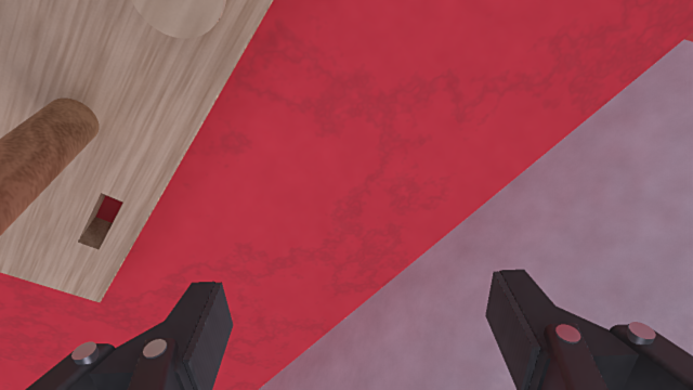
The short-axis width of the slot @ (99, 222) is 10 mm.
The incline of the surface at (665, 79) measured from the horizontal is 90 deg.
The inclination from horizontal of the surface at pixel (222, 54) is 0 deg.
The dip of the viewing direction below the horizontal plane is 54 deg.
